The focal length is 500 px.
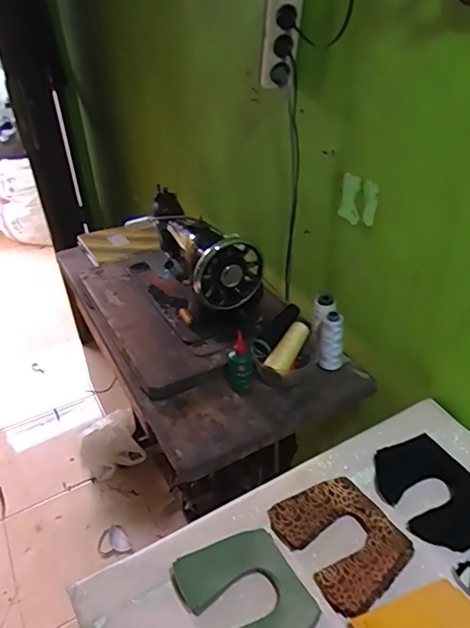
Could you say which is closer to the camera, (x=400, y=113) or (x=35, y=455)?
(x=400, y=113)

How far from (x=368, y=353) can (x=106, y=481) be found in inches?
42.85

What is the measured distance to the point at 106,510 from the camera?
5.323 feet

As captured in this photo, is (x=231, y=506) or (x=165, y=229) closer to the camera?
(x=231, y=506)

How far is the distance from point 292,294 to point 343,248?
194 millimetres

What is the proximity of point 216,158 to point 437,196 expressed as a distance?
67.2 cm

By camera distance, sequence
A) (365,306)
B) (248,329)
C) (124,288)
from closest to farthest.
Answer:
(365,306) → (248,329) → (124,288)

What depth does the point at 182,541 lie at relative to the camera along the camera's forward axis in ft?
2.14

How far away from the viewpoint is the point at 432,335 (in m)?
0.81

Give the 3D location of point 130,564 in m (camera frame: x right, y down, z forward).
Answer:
(-0.133, 0.318, 0.632)

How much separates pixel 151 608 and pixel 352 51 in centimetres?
82.4

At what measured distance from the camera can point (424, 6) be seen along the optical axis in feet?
2.10

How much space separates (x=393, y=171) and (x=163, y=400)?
549 millimetres

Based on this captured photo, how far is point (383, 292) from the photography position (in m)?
0.89

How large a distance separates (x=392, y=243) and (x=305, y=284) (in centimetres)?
26.4

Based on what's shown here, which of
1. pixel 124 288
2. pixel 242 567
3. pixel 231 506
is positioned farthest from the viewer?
pixel 124 288

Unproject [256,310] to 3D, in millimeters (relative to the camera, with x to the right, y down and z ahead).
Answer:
(46, -7, 1070)

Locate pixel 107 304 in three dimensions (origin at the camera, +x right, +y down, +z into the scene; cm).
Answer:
(-28.8, -2.2, 112.7)

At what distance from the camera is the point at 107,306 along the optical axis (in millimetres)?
1121

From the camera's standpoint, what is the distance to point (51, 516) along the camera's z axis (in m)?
1.57

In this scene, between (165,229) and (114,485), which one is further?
(114,485)

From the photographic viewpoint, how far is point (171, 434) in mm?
809

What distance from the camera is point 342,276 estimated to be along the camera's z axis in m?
0.98
